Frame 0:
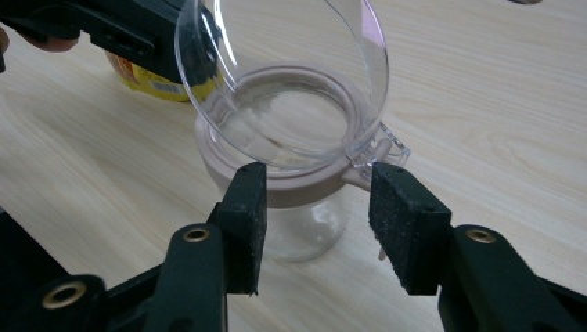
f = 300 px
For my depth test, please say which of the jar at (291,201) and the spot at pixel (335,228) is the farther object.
the spot at pixel (335,228)
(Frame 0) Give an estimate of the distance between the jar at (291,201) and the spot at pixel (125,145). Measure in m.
about 0.20 m
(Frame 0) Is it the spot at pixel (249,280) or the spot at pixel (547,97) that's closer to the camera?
the spot at pixel (249,280)
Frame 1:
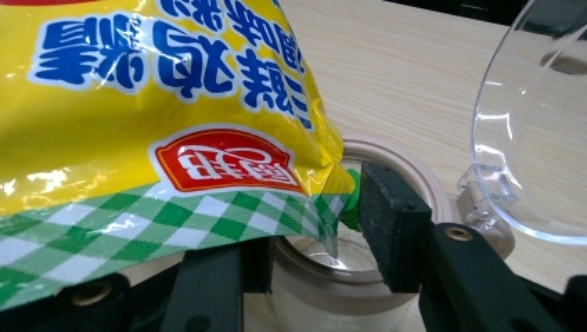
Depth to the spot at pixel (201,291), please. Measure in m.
about 0.05 m
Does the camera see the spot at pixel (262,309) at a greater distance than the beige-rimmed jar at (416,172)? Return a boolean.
true
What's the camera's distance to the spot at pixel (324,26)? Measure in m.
about 0.47 m
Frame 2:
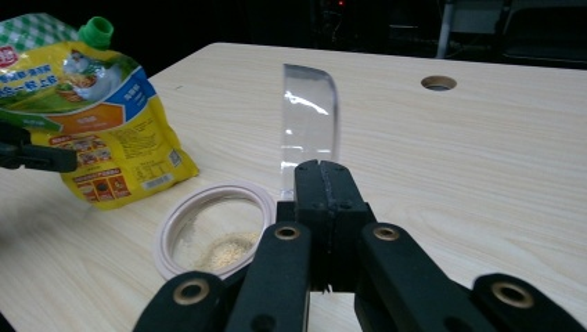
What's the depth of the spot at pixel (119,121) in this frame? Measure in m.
about 0.29 m
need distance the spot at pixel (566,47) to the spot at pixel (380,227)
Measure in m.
about 1.27 m
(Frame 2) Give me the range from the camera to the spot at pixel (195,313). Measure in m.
about 0.05 m
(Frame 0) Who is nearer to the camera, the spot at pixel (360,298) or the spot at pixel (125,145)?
the spot at pixel (360,298)
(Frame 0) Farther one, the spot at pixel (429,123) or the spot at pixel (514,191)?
the spot at pixel (429,123)
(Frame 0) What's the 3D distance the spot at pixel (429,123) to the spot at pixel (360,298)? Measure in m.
about 0.16 m
